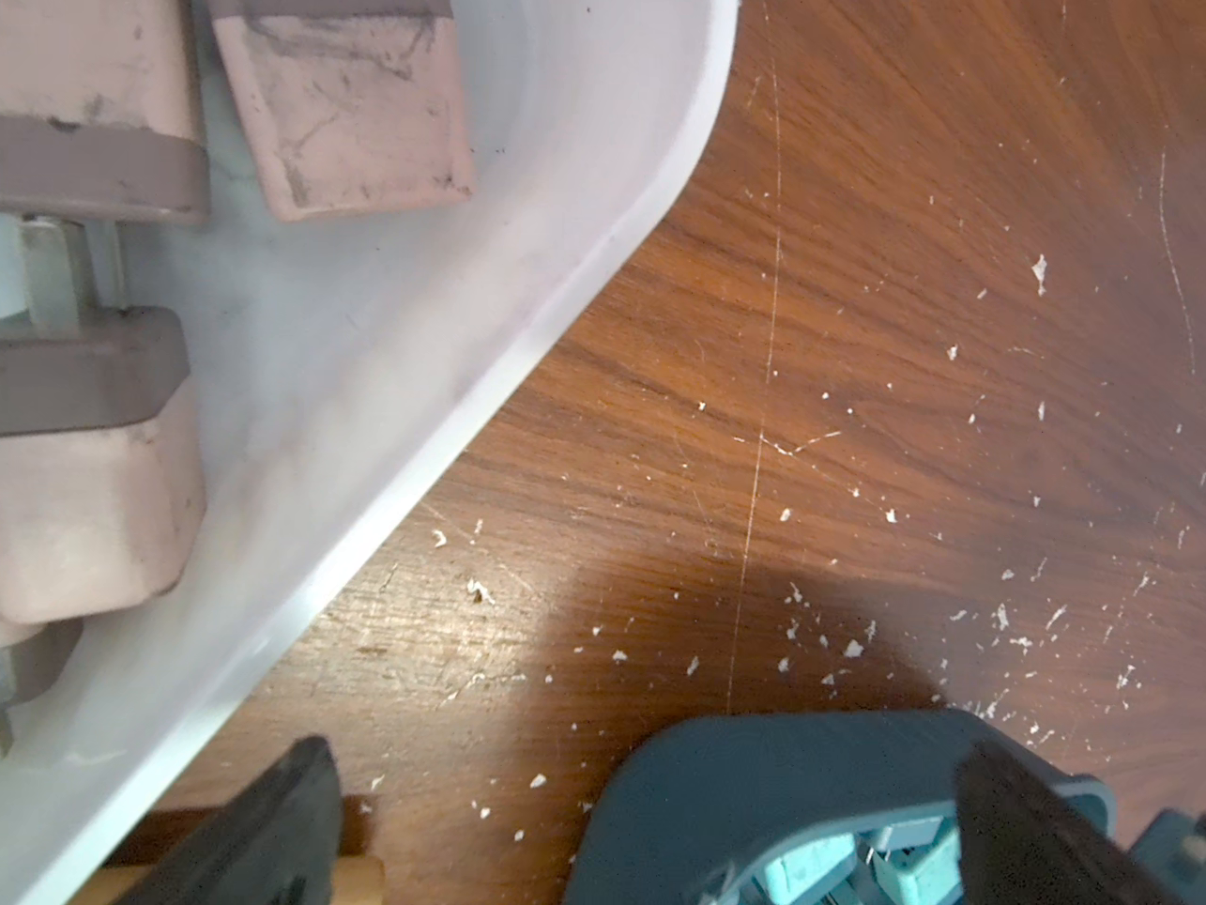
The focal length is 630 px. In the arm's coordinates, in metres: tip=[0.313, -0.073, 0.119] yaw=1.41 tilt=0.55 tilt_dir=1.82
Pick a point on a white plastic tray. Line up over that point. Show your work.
White plastic tray: at (367, 329)
Spot straight below the gripper: (472, 487)
Offset right in the picture ~ -0.022 m
Offset up in the picture ~ 0.045 m
Picture right, in the arm's axes = (cos(yaw), sin(yaw)) = (cos(1.41), sin(1.41)) = (0.160, 0.987)
Picture up, in the arm's axes = (-sin(yaw), cos(yaw)) = (-0.987, 0.160)
Move = offset right * picture right + offset up * picture up = -0.022 * (0.160, 0.987) + 0.045 * (-0.987, 0.160) = (-0.048, -0.015) m
Target = tip + move = (0.313, -0.073) + (-0.048, -0.015) = (0.265, -0.088) m
Distance to move = sqrt((-0.048)**2 + (-0.015)**2) = 0.050 m
Lined up before moving (within 0.02 m)? 0.050 >= 0.02, so no
